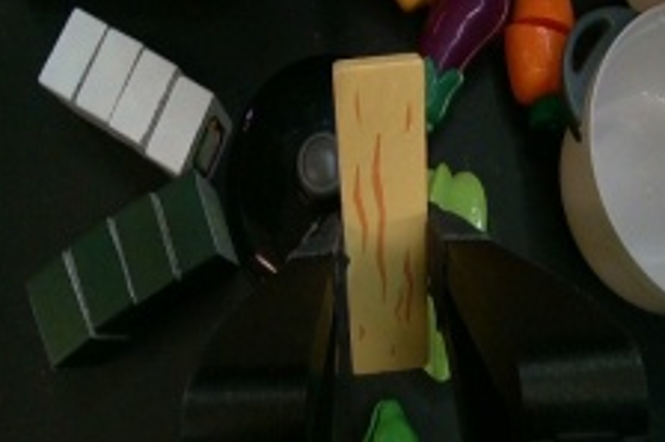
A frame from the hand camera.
Between the yellow block seen at (x=378, y=99) and the small white block seen at (x=63, y=72), the more distant from the lens is the small white block.
From the image, the width of the small white block seen at (x=63, y=72) is estimated at 22 mm.
